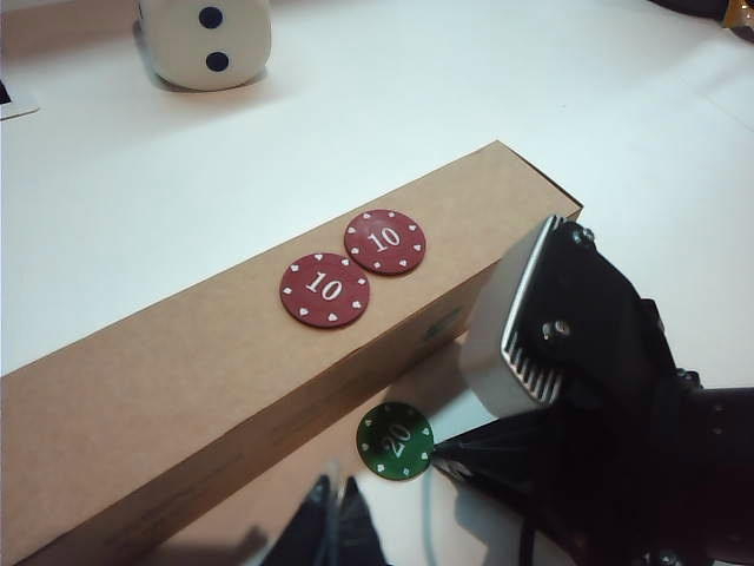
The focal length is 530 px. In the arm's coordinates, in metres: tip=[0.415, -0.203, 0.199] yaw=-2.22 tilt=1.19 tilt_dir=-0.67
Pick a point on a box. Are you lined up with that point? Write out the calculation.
Box: pixel (134, 427)
Where the gripper would land if it went straight down: below the image
Offset right in the image ≈ -0.073 m
Offset up in the image ≈ 0.048 m
Image right, in the arm's axes = (cos(yaw), sin(yaw)) = (cos(-2.22), sin(-2.22)) = (-0.605, -0.797)
Image up, in the arm's axes = (-sin(yaw), cos(yaw)) = (0.797, -0.605)
Move = offset right * image right + offset up * image up = -0.073 * (-0.605, -0.797) + 0.048 * (0.797, -0.605) = (0.082, 0.029) m
Goal = tip + move = (0.415, -0.203) + (0.082, 0.029) = (0.497, -0.174) m
Length of the move = sqrt(0.082^2 + 0.029^2) = 0.087 m
Lined up (within 0.02 m)? 0.087 >= 0.02, so no
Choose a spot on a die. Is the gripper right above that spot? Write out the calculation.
Die: pixel (205, 44)
Where the gripper would land if it went straight down: below the image
Offset right in the image ≈ -0.113 m
Offset up in the image ≈ 0.323 m
Image right, in the arm's axes = (cos(yaw), sin(yaw)) = (cos(-2.22), sin(-2.22)) = (-0.605, -0.797)
Image up, in the arm's axes = (-sin(yaw), cos(yaw)) = (0.797, -0.605)
Move = offset right * image right + offset up * image up = -0.113 * (-0.605, -0.797) + 0.323 * (0.797, -0.605) = (0.326, -0.105) m
Goal = tip + move = (0.415, -0.203) + (0.326, -0.105) = (0.741, -0.308) m
Length of the move = sqrt(0.326^2 + (-0.105)^2) = 0.342 m
Lined up (within 0.02 m)? 0.342 >= 0.02, so no
